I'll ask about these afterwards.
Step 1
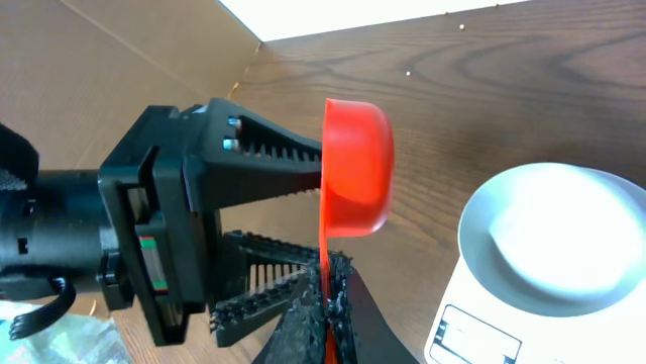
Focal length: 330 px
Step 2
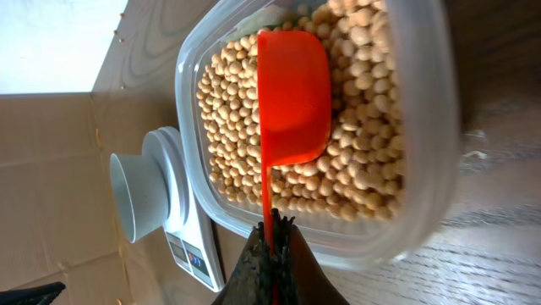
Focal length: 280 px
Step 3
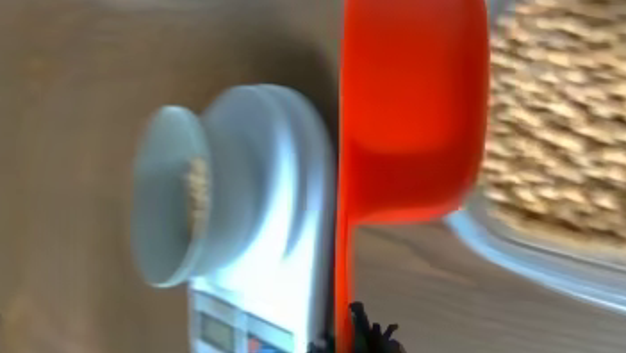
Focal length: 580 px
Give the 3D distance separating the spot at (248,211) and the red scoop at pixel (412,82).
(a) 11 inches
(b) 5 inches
(a)
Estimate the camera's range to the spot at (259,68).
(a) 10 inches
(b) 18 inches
(b)
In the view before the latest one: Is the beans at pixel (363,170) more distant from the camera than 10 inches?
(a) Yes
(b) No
(b)
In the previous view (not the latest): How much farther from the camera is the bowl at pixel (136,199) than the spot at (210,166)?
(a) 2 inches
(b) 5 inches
(b)
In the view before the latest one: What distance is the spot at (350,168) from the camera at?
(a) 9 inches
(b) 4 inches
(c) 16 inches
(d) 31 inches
(b)
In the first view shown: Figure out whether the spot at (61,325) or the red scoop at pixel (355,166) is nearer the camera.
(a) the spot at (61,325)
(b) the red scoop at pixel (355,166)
(b)
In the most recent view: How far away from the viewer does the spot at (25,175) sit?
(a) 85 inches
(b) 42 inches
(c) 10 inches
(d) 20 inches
(b)
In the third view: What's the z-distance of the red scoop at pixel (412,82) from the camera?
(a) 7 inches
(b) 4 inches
(b)
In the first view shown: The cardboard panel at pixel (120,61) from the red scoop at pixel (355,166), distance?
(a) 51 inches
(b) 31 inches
(b)
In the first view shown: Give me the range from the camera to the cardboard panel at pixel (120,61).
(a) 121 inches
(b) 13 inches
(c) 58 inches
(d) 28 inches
(d)
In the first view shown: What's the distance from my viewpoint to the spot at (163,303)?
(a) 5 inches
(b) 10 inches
(a)
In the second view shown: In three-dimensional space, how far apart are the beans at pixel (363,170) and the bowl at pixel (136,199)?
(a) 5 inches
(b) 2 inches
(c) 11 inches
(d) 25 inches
(c)
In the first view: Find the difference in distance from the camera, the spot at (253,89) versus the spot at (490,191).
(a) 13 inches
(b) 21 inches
(b)
